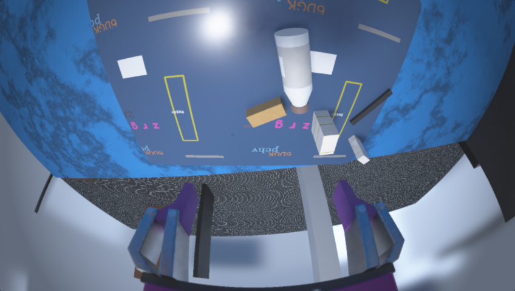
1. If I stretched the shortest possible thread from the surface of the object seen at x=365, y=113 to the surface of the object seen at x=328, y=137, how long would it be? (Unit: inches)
2.2 inches
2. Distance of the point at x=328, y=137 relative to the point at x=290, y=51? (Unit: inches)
5.9 inches
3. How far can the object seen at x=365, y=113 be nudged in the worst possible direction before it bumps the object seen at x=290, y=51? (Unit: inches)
4.6 inches
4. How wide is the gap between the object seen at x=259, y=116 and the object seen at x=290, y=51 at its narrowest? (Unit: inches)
0.4 inches
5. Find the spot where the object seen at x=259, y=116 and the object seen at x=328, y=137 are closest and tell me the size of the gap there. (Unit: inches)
2.2 inches
